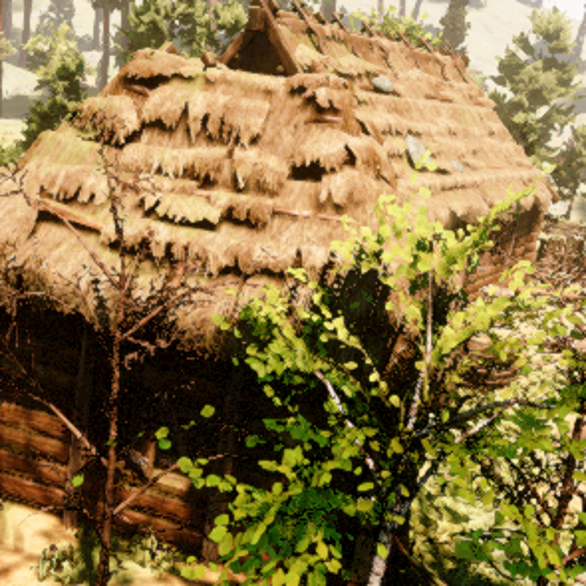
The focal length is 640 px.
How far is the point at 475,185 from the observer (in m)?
18.8

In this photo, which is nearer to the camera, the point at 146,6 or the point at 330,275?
the point at 330,275

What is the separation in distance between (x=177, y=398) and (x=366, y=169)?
392cm

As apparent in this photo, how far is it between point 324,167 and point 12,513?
21.5 feet

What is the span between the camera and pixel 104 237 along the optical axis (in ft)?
25.2

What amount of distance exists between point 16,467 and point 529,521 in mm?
7177

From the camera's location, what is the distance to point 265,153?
27.2 ft

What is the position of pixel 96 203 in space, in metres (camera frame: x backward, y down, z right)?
(-7.94, -1.18, -2.57)

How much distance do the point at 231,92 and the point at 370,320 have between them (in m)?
3.68

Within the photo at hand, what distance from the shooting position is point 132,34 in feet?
99.4

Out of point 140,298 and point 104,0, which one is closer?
point 140,298

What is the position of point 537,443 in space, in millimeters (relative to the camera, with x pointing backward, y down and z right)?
(-5187, 1042, 1756)

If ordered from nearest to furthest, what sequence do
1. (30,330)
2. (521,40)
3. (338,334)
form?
(338,334) < (30,330) < (521,40)

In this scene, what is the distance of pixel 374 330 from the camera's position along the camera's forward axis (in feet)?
24.2

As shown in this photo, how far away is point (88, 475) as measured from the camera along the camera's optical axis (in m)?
9.12

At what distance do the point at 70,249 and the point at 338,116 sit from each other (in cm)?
393

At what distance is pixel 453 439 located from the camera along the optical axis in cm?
682

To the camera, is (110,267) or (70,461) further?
(70,461)

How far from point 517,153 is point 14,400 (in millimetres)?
19970

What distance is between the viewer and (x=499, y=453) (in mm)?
6581

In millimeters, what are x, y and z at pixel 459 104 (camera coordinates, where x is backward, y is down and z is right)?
(-21896, -6634, 5681)

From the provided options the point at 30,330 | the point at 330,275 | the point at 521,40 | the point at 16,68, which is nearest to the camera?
the point at 330,275

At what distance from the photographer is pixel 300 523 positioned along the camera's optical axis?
4864 mm
